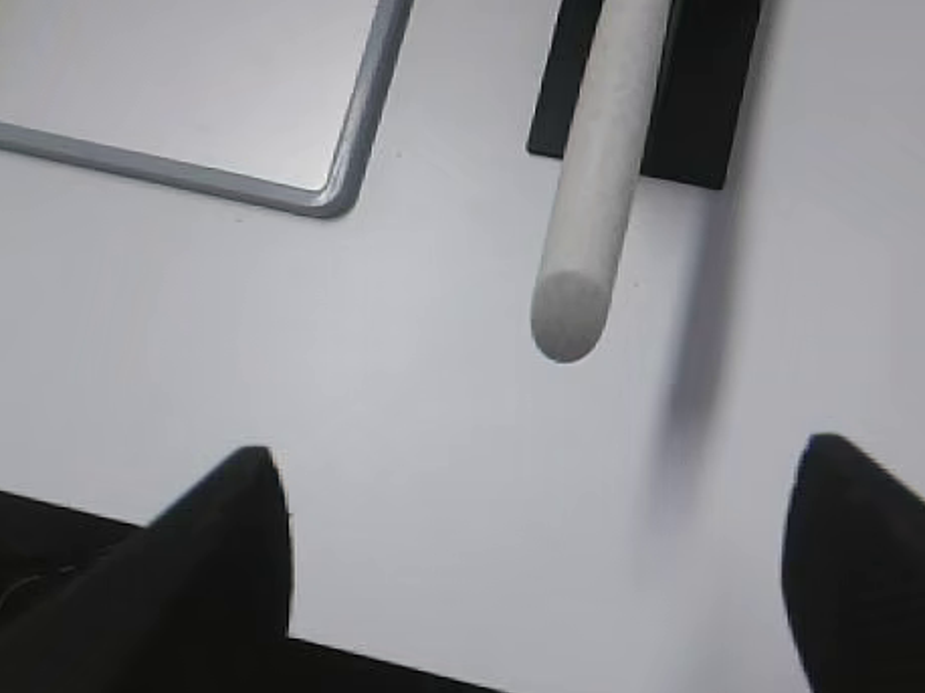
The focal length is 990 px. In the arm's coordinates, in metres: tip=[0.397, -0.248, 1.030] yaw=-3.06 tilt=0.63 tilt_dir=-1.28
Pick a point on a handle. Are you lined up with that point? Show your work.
Handle: pixel (617, 97)
Where the gripper would land if lowered straight down: (634, 507)
Offset right in the picture: about 0.006 m
Offset up in the picture: about 0.095 m
Picture right, in the arm's axes = (cos(yaw), sin(yaw)) = (cos(-3.06), sin(-3.06)) = (-0.997, -0.082)
Picture up, in the arm's axes = (-sin(yaw), cos(yaw)) = (0.082, -0.997)
Move = offset right * picture right + offset up * picture up = 0.006 * (-0.997, -0.082) + 0.095 * (0.082, -0.997) = (0.002, -0.095) m
Goal = tip + move = (0.397, -0.248) + (0.002, -0.095) = (0.399, -0.343) m
Length of the move = sqrt(0.002^2 + (-0.095)^2) = 0.095 m
Lined up (within 0.02 m)? 0.095 >= 0.02, so no
